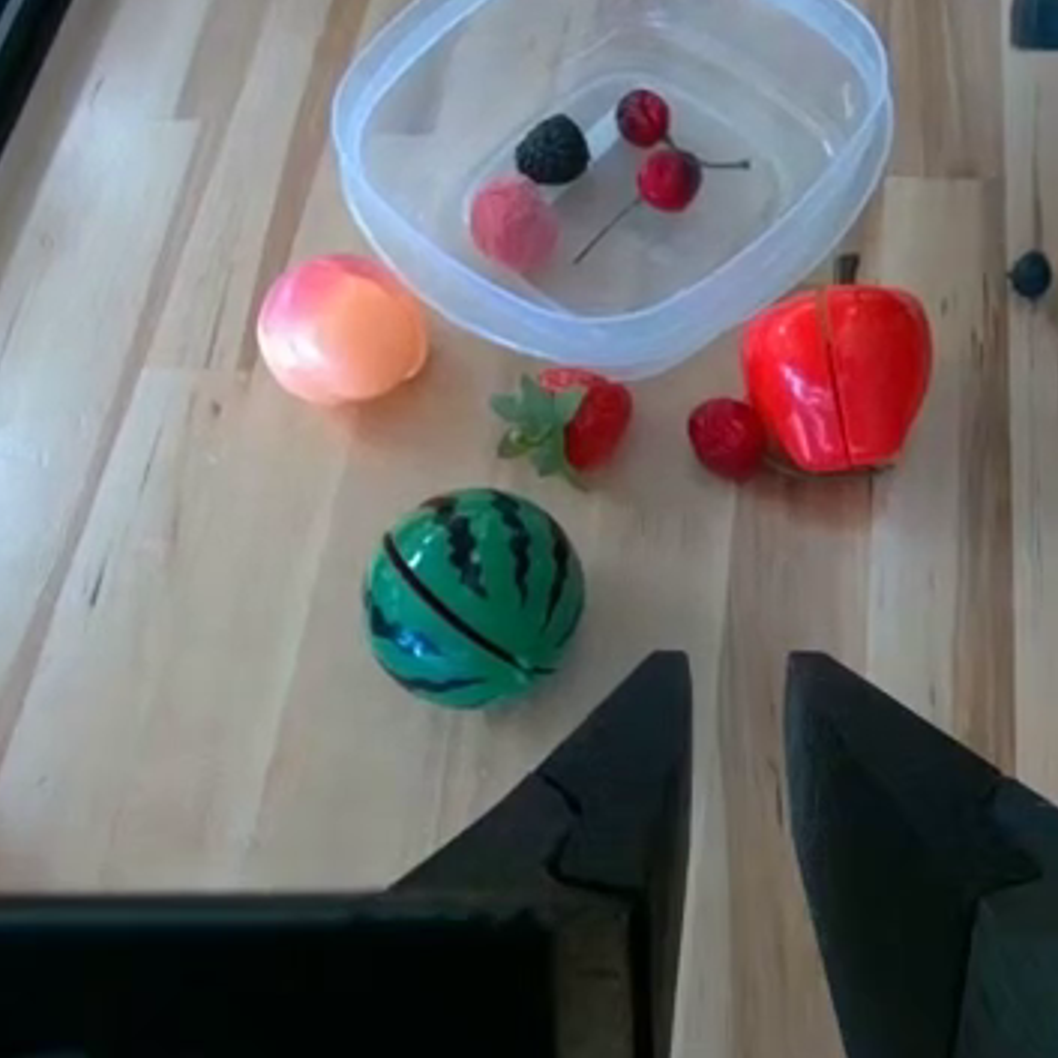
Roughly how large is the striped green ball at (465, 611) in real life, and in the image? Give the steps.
True size ≈ 6.0 cm
Edge pixels: (422, 697), (522, 499)
Size in the image = sqrt((522 - 422)^2 + (697 - 499)^2) = 222 px
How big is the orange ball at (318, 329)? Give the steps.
True size ≈ 5.2 cm
Edge pixels: (259, 329), (424, 329)
Size in the image = 424 - 259 = 165 px
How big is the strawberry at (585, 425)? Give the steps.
True size ≈ 3.7 cm
Edge pixels: (511, 425), (627, 425)
Size in the image = 627 - 511 = 116 px
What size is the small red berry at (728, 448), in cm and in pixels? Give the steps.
True size ≈ 2.5 cm
Edge pixels: (728, 400), (728, 478)
Size in the image = 478 - 400 = 78 px
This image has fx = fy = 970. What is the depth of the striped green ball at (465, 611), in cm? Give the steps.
Depth = focal length * true size / size in the image = 970 * 6.0 / 222 = 26.2 cm
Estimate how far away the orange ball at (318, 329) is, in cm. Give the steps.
Depth = focal length * true size / size in the image = 970 * 5.2 / 165 = 30.6 cm
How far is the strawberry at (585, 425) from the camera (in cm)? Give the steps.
Depth = focal length * true size / size in the image = 970 * 3.7 / 116 = 30.9 cm
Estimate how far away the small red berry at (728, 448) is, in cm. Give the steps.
Depth = focal length * true size / size in the image = 970 * 2.5 / 78 = 31.1 cm
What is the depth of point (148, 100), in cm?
40.6
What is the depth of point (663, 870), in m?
0.070
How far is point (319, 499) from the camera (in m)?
0.328
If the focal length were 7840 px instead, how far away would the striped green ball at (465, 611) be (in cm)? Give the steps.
Depth = focal length * true size / size in the image = 7840 * 6.0 / 222 = 211.9 cm
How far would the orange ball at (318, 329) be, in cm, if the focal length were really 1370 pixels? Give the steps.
Depth = focal length * true size / size in the image = 1370 * 5.2 / 165 = 43.2 cm
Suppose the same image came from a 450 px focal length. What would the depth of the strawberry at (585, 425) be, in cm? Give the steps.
Depth = focal length * true size / size in the image = 450 * 3.7 / 116 = 14.4 cm
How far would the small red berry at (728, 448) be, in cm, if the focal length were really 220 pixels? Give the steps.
Depth = focal length * true size / size in the image = 220 * 2.5 / 78 = 7.1 cm
